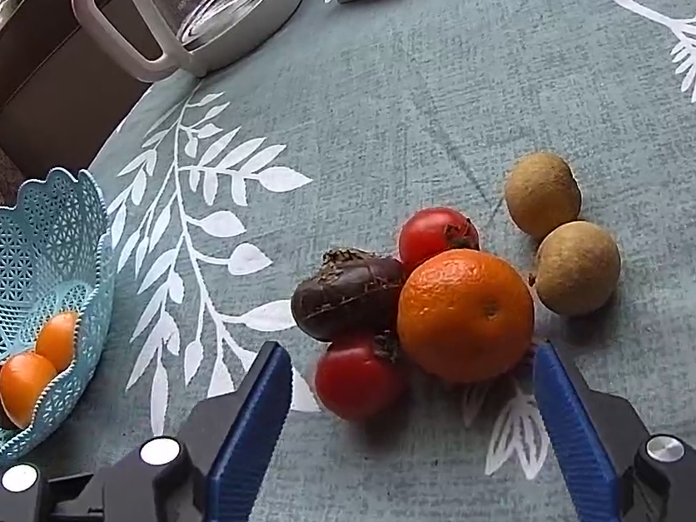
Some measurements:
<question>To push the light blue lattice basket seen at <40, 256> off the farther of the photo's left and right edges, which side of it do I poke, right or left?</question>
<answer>Left</answer>
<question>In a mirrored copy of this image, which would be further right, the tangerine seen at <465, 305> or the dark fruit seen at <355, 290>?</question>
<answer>The dark fruit</answer>
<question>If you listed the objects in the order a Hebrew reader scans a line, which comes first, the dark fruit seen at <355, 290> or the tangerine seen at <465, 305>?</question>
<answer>The tangerine</answer>
